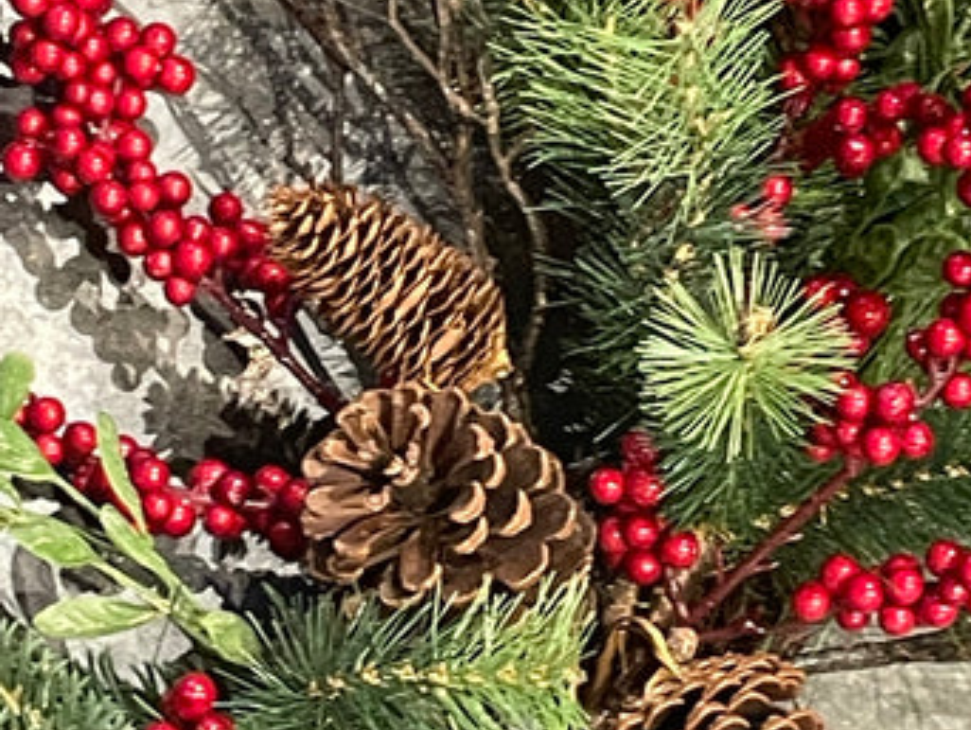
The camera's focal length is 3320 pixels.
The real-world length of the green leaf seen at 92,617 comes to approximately 3 centimetres.
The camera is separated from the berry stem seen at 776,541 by 82 centimetres.
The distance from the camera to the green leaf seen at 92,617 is 74 centimetres.
